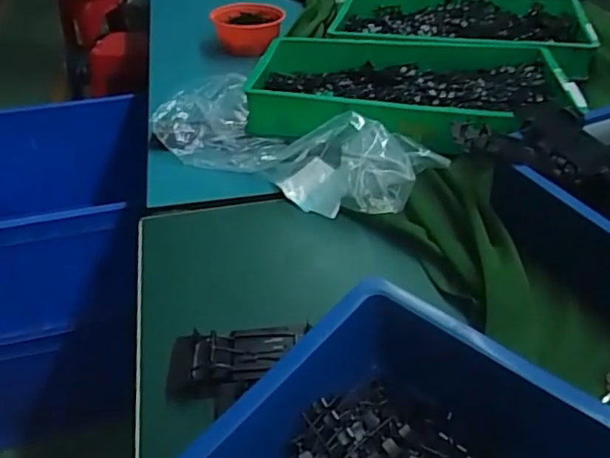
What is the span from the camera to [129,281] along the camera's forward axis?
1.176 m

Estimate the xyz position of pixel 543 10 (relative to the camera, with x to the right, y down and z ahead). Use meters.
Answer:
(0.501, -0.459, 1.226)

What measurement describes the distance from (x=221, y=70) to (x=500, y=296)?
76.4cm

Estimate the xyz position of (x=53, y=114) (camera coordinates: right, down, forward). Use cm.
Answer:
(-60.9, -27.8, 141.3)

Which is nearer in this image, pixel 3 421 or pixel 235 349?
pixel 235 349

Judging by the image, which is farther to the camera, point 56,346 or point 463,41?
point 56,346

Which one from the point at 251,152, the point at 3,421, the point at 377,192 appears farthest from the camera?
the point at 3,421

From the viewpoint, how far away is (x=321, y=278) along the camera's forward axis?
85.9 centimetres

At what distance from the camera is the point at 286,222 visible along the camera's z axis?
2.853 ft

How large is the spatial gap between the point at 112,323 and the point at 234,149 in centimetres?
52.0

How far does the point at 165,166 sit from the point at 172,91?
0.208 m

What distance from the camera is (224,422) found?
0.441m

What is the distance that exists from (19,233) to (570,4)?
1.172 metres

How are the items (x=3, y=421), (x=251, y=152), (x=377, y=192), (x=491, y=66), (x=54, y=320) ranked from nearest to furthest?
(x=377, y=192)
(x=251, y=152)
(x=491, y=66)
(x=54, y=320)
(x=3, y=421)

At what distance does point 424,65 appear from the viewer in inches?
43.90

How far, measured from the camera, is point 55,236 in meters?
1.079

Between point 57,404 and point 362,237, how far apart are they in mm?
910

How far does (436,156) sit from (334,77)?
1.308ft

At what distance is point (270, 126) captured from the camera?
3.140ft

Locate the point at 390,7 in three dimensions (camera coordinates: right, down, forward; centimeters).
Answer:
(20.5, -53.1, 139.9)

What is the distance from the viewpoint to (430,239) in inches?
29.74

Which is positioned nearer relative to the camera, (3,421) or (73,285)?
(73,285)

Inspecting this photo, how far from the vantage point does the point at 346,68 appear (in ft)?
3.811
